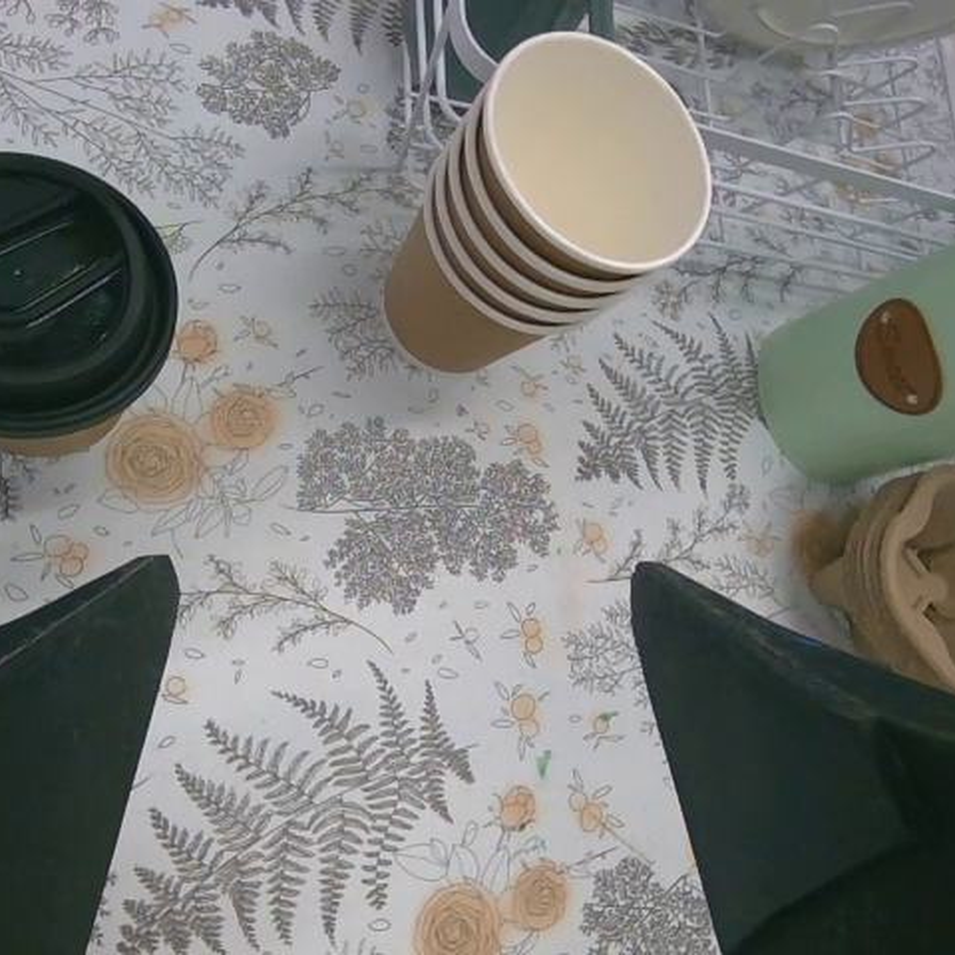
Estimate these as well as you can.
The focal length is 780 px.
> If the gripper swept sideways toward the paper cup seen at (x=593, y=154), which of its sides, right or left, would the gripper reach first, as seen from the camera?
Left
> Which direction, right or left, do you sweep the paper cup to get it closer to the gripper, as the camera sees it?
Left
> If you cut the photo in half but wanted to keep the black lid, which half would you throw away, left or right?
Right
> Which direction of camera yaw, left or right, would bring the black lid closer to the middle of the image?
Left
